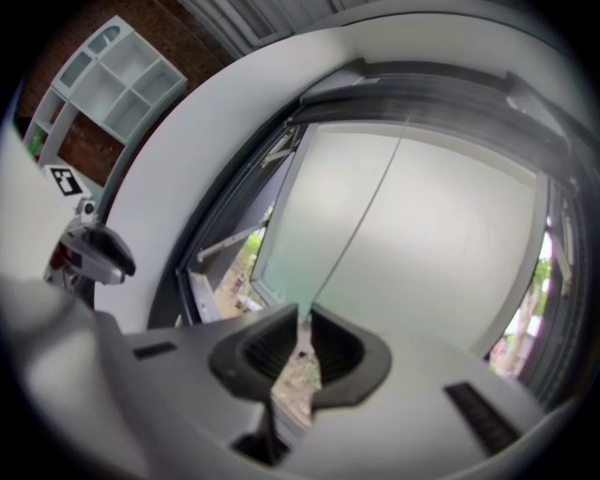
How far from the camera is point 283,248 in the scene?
57.7cm

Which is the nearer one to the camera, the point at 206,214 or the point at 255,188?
the point at 206,214

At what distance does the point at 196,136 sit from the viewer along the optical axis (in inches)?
12.40

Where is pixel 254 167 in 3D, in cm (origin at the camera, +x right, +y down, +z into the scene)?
(-16.0, -22.8, 42.6)

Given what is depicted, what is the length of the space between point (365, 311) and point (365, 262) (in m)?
0.141

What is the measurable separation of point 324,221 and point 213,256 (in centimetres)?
44.2

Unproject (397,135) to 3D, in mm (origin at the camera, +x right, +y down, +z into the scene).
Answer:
(289, -307, 326)

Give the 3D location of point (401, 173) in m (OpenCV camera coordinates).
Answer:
(0.275, -0.174, 0.327)

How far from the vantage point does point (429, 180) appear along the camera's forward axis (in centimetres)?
28.0

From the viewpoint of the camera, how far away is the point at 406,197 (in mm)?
319

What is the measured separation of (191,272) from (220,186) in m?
0.324

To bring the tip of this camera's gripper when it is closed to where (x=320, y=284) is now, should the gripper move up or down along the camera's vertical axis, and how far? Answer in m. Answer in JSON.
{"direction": "down", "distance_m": 0.109}

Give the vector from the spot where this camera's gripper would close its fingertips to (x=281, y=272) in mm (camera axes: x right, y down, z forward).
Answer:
(-81, 98, 464)

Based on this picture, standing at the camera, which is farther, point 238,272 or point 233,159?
point 238,272

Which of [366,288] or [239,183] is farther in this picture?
[239,183]

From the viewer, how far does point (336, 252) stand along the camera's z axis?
43.3cm

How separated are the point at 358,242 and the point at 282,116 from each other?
52.4cm

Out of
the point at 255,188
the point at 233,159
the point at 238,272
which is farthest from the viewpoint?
the point at 238,272

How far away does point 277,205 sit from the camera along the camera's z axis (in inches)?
21.85

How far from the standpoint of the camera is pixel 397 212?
1.088 feet

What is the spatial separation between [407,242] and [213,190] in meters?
0.599

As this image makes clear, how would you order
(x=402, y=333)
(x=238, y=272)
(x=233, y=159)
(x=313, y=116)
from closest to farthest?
(x=402, y=333), (x=313, y=116), (x=233, y=159), (x=238, y=272)

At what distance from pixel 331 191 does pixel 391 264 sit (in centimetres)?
29.5

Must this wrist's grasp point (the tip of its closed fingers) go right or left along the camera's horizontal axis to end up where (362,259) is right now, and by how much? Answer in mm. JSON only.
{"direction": "right", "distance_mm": 176}

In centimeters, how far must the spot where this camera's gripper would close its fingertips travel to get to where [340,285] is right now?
34.1

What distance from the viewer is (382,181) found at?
362 millimetres

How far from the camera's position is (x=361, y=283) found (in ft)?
1.224
